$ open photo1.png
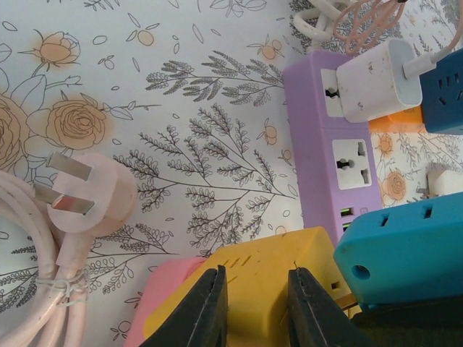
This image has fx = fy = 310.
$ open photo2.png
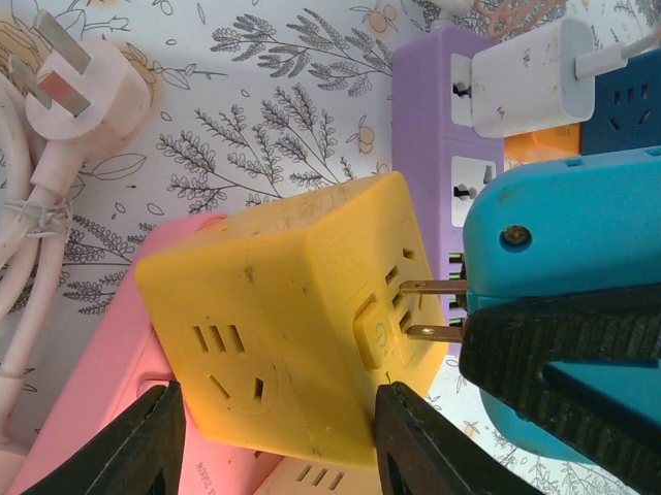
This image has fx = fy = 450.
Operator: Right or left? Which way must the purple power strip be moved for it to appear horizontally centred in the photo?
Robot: left
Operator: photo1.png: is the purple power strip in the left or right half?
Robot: right
